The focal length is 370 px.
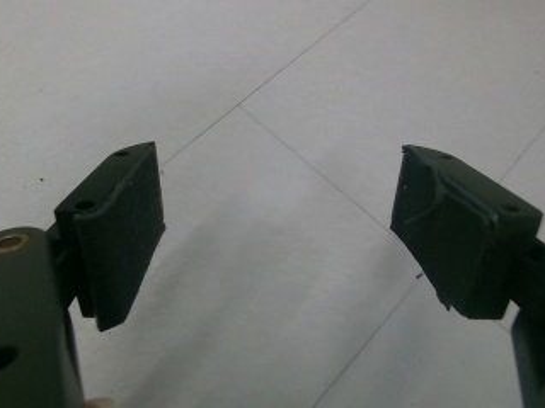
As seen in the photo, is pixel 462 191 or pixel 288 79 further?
pixel 288 79

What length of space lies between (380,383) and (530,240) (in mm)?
62

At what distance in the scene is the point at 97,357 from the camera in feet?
0.362

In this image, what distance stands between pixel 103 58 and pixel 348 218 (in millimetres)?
123

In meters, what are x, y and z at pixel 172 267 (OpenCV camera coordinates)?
(-0.034, 0.021, 0.122)

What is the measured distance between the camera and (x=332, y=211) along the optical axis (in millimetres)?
133

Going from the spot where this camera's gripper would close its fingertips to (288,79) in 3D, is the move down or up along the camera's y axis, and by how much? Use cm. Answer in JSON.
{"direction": "up", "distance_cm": 4.8}

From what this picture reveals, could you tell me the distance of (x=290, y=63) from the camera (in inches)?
6.21

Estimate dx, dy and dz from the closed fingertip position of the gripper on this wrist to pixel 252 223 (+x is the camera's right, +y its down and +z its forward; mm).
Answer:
(-6, 11, 22)

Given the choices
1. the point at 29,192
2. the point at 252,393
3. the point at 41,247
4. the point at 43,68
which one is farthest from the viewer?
the point at 43,68

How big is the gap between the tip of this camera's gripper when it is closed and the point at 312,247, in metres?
0.031

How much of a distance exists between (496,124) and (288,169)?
85mm

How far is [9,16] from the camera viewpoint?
6.41 inches

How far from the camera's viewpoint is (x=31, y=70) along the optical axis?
5.97 inches

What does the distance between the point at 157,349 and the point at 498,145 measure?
5.66 inches

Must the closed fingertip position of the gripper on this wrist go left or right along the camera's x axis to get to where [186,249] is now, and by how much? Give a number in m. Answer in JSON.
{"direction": "left", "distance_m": 0.029}

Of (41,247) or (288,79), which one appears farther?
(288,79)

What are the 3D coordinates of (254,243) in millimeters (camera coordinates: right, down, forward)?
(-6, 14, 127)

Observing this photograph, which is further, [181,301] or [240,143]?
[240,143]

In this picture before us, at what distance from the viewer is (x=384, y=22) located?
6.65 inches

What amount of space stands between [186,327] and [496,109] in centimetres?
14.5

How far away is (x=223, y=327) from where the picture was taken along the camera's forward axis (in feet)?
0.379

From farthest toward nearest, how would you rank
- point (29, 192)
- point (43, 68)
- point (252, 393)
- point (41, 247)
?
1. point (43, 68)
2. point (29, 192)
3. point (252, 393)
4. point (41, 247)

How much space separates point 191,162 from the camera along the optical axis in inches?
5.43

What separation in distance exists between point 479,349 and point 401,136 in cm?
7.8

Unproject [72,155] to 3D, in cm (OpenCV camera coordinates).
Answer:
(-7.6, -1.9, 13.7)

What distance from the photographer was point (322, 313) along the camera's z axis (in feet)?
0.390
